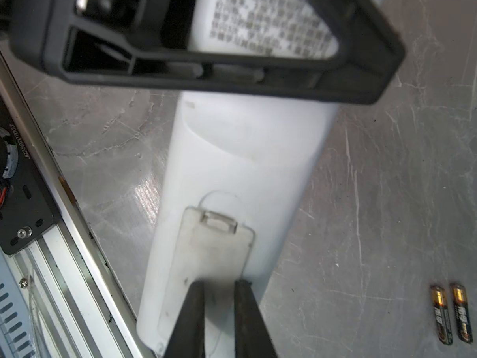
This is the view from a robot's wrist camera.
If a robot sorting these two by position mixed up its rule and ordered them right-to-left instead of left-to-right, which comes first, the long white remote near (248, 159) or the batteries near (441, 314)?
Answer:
The batteries
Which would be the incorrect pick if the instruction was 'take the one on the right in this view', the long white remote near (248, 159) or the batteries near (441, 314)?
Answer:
The long white remote
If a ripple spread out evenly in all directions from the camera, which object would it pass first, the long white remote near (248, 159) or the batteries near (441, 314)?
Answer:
The long white remote
